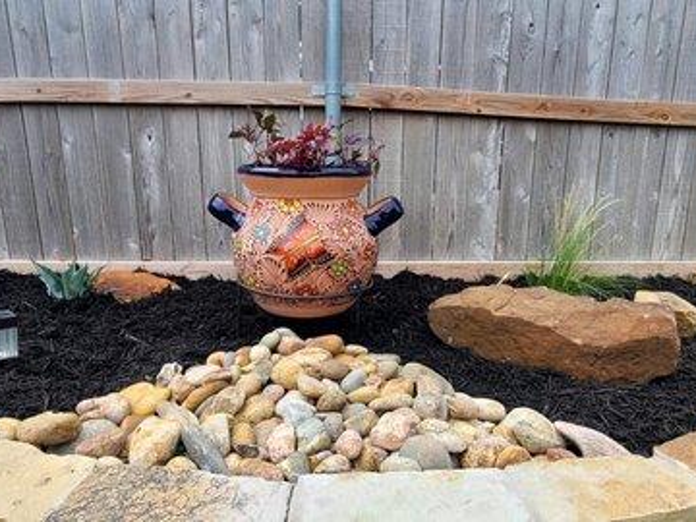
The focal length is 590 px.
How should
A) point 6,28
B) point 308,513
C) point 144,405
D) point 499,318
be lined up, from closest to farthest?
point 308,513 → point 144,405 → point 499,318 → point 6,28

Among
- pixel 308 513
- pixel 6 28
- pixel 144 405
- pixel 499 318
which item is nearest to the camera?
pixel 308 513

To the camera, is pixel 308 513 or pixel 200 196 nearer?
pixel 308 513

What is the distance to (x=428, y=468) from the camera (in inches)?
52.6

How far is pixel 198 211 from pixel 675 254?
244cm

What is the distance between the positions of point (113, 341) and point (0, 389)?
40 cm

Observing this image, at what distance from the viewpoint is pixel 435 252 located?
2.99 metres

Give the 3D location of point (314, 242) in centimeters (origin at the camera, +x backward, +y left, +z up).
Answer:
(-185, 11, 6)

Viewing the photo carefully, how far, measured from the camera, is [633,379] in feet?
5.92

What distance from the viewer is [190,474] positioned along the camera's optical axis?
1.20 metres

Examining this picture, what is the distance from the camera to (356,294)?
1977 mm

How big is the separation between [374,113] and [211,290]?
3.65 ft

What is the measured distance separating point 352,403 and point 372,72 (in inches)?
66.7

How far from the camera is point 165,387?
66.9 inches

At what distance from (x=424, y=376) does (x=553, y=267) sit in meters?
1.07

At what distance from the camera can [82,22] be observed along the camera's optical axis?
2.65m

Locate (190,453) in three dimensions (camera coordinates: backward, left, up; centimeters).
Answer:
(-139, 37, -45)

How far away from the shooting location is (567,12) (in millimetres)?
2746

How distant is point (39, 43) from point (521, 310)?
2.39 m

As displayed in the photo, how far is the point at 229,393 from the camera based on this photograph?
1.60 metres

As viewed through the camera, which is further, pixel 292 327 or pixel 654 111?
pixel 654 111

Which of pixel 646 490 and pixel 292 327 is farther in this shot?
pixel 292 327

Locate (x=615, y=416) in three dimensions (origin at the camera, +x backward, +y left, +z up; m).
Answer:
(-1.61, -0.72, -0.42)
